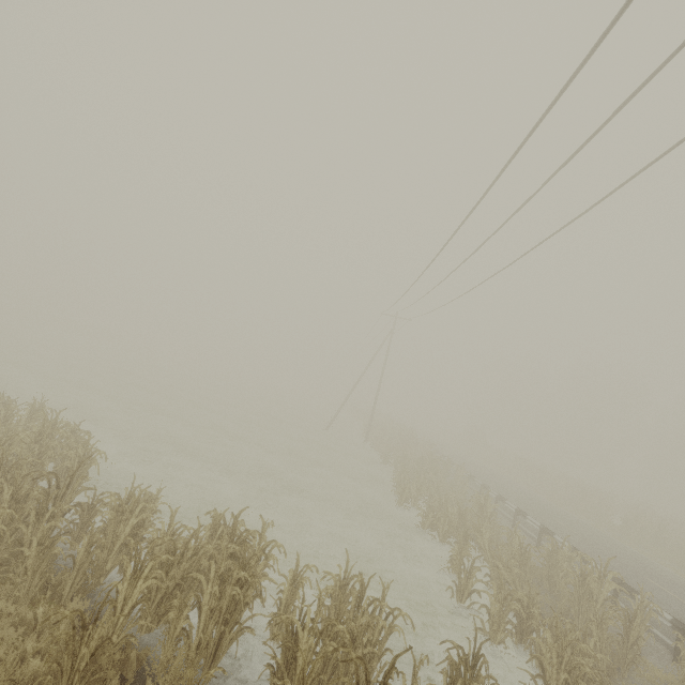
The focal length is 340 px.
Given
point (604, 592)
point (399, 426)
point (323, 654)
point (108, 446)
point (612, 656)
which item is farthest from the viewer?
point (399, 426)

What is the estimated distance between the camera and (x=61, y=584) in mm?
5668

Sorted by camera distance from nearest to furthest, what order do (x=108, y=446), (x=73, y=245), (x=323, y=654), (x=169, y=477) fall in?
(x=323, y=654)
(x=169, y=477)
(x=108, y=446)
(x=73, y=245)

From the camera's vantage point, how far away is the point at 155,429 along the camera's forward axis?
61.9 ft

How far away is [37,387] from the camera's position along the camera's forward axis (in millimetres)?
19672

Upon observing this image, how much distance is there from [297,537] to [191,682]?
324 inches

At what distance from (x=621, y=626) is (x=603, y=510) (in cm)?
2108

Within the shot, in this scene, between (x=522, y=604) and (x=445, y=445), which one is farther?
(x=445, y=445)

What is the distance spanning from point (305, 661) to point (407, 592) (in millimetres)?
7820

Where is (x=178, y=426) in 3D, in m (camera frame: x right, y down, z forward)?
(-9.95, 5.09, 20.73)

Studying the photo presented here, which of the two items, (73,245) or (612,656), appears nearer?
(612,656)

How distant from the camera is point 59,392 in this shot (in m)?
20.1

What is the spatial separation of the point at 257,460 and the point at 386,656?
12.8 m

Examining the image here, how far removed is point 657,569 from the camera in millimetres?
15906

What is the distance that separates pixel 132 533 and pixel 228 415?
2176 centimetres

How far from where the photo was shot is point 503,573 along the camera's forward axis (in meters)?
10.3

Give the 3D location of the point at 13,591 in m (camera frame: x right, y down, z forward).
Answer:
(-5.12, 3.87, 5.32)

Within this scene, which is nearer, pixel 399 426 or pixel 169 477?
pixel 169 477

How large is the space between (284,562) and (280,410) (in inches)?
1214
